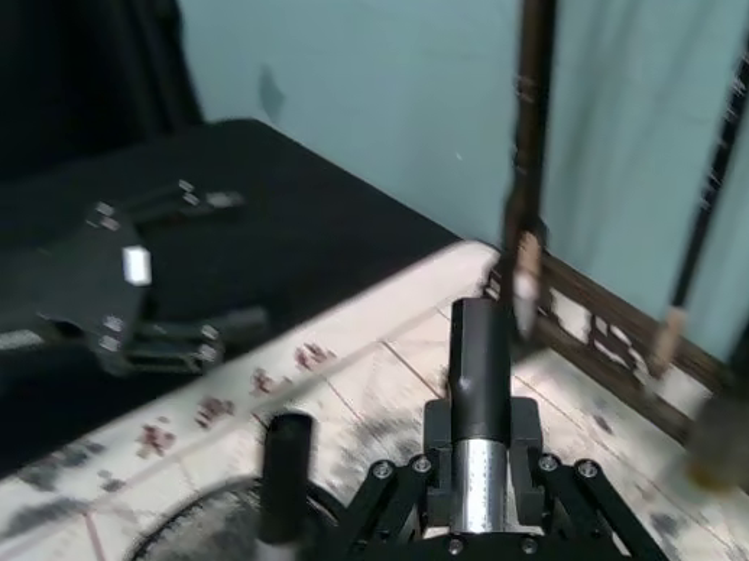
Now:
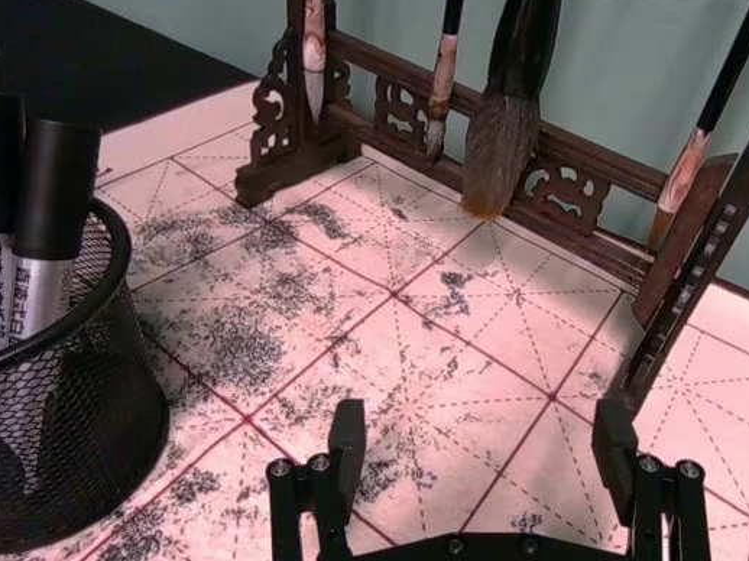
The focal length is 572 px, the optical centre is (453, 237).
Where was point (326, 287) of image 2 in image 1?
hidden
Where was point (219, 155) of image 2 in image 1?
[425, 340]
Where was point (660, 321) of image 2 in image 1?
out of view
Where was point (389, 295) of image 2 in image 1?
hidden
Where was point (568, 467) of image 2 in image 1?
out of view
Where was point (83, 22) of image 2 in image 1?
[313, 180]
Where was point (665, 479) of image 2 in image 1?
on the gripper
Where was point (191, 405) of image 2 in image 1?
out of view
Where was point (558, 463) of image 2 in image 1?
out of view
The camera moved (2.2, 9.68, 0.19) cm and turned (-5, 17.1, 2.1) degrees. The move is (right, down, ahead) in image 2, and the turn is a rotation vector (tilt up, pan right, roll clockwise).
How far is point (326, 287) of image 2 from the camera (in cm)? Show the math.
Match in image 1: hidden, so can't triangulate
Depth ~ 30.8 cm
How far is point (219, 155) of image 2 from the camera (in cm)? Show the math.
Match in image 1: (425, 340)
Lens distortion: small
With the camera's turn undone = (425, 340) rotated by (5, -17.1, -2.1) degrees = (251, 298)
Disparity in y = 298 - 155 = 143 px
Pixels from centre = 298 - 237 = 61 px
Depth = (focal length * move down - pixels from centre * move ahead) / disparity = (572 * 9.68 - 61 * 0.19) / 143 = (5536.96 - 11.59) / 143 = 5525.37 / 143 = 38.6 cm
